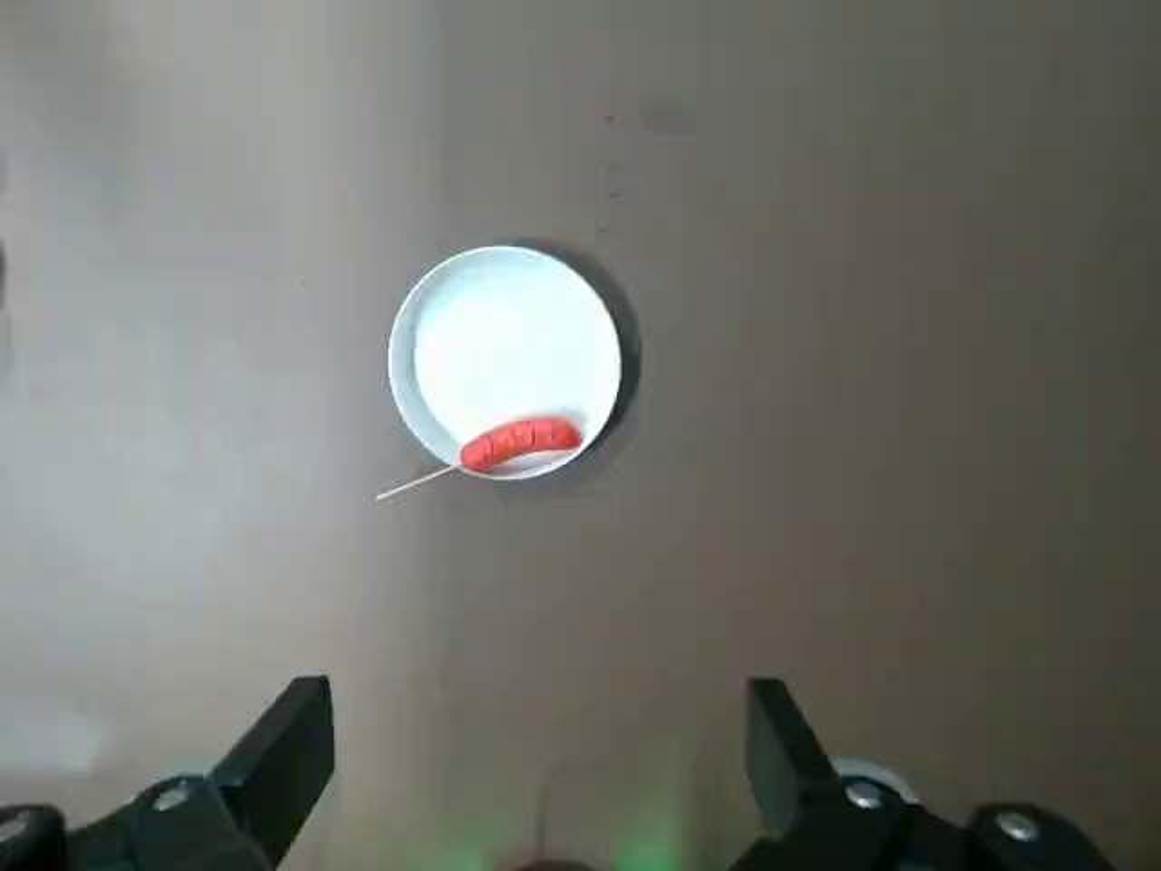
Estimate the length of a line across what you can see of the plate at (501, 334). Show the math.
Physical span ≈ 18.6 cm
Edge pixels: (505, 247), (505, 479)
Span in the image = 479 − 247 = 232 px
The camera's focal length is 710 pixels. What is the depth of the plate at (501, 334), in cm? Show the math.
Distance from the camera = focal length × physical span ÷ span in the image = 710 × 18.6 ÷ 232 = 56.9 cm
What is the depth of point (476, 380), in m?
0.577
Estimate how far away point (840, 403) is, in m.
0.565
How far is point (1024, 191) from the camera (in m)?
0.524
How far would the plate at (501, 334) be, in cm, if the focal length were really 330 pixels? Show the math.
Distance from the camera = focal length × physical span ÷ span in the image = 330 × 18.6 ÷ 232 = 26.5 cm
